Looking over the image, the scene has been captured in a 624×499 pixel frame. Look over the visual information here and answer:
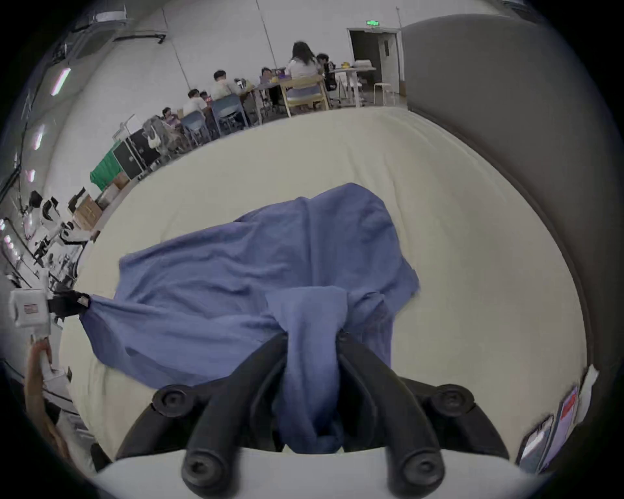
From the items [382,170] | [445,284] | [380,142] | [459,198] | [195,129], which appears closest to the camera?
[445,284]

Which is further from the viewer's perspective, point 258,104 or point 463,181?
point 258,104

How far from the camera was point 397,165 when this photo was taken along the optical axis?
1.202 feet

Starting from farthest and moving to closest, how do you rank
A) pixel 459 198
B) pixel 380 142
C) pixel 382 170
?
1. pixel 380 142
2. pixel 382 170
3. pixel 459 198

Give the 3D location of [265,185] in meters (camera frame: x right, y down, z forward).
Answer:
(-0.107, -0.151, 0.404)

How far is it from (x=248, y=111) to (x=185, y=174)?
251.4cm

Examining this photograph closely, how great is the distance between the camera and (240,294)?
0.775 feet

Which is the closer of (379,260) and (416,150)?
(379,260)

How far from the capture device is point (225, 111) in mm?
2033

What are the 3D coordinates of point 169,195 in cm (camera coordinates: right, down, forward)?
(-52.8, -20.2, 53.6)

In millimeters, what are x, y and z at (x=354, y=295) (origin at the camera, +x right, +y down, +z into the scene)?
(35, 37, 144)

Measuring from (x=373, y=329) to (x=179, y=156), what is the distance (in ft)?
14.25

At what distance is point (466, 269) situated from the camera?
197 mm

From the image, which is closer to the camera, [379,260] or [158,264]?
[379,260]

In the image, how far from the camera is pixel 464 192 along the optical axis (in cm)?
28.2

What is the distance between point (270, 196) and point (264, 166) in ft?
0.54

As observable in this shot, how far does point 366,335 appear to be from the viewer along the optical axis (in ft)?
0.52

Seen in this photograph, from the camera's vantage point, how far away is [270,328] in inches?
6.18

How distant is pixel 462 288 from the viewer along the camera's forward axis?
0.605 feet

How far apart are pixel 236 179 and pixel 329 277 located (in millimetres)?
403

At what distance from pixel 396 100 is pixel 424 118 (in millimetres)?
4214

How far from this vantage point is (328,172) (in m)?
0.39
